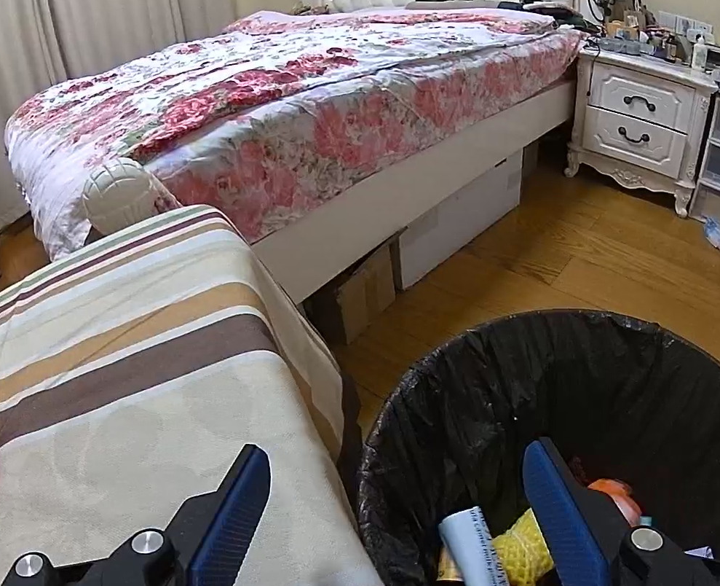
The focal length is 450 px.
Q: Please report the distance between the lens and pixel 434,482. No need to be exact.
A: 25 cm.
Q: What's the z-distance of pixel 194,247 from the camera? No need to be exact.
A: 29 cm.
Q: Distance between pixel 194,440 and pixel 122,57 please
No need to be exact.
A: 295 cm.
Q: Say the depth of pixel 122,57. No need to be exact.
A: 223 cm.
